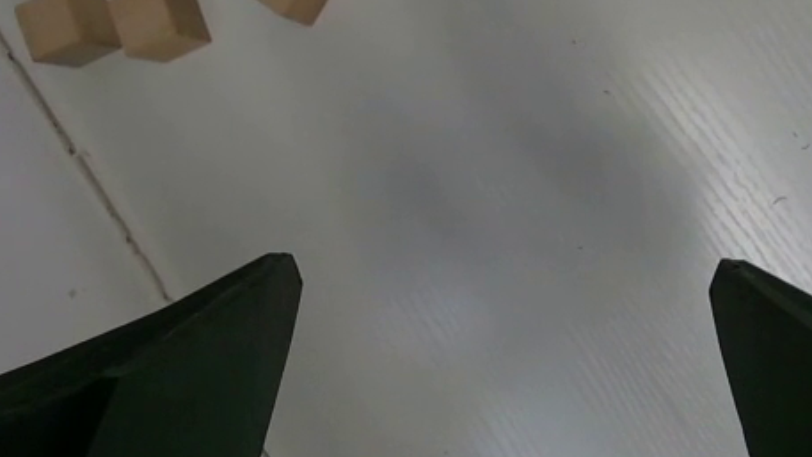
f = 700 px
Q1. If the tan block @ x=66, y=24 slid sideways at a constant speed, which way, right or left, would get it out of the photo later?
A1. Right.

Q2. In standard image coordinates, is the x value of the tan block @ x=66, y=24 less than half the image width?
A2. Yes.

